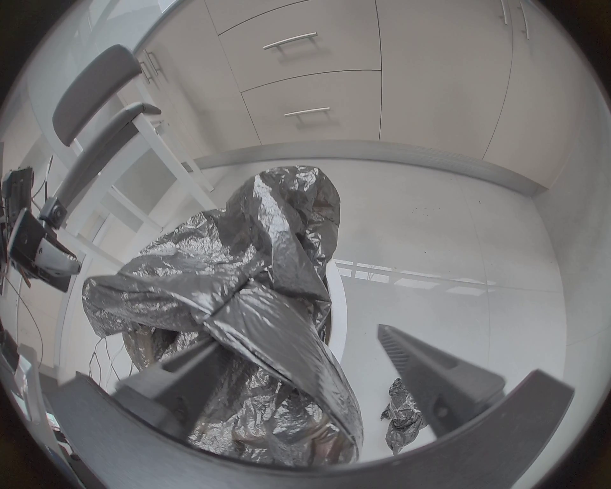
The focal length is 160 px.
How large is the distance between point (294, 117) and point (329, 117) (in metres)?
0.12

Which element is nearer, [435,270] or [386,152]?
[435,270]

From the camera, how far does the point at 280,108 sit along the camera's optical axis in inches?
17.92

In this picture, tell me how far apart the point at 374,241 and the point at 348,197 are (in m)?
0.18

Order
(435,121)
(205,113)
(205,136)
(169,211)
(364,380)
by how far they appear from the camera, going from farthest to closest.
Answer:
(169,211)
(205,136)
(205,113)
(435,121)
(364,380)

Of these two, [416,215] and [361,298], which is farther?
[416,215]

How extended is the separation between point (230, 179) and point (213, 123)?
10.63 inches

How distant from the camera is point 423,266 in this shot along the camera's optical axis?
0.34 metres

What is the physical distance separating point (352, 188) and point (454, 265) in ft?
1.24

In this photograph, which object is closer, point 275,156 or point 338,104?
point 338,104

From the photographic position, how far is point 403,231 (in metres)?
0.40

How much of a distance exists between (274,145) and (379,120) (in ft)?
1.44

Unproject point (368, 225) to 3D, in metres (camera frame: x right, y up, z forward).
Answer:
(0.175, 0.052, 0.436)

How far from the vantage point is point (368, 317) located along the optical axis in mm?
320

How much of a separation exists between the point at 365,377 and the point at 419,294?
0.690 ft

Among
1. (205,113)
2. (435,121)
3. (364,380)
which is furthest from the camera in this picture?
(205,113)

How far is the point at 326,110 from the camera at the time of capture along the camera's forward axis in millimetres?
412

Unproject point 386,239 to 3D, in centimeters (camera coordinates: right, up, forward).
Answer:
(21.2, 1.3, 40.3)

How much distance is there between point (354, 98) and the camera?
1.210ft

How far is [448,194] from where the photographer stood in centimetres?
43.4

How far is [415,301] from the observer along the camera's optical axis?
31.1 cm

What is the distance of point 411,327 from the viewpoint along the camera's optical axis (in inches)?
11.28

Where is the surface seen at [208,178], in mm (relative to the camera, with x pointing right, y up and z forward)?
(-538, 365, 798)
